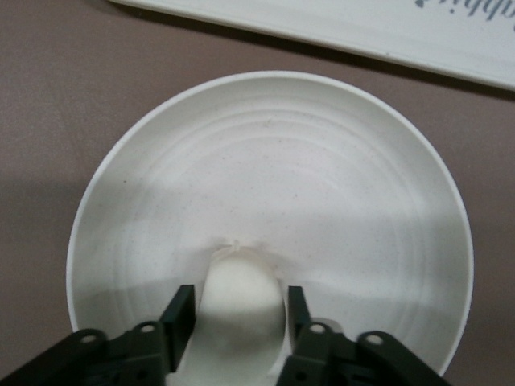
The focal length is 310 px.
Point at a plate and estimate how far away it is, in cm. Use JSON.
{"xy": [294, 165], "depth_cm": 16.8}
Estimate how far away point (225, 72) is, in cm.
16.3
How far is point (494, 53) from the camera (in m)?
0.173
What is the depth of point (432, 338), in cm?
16.1
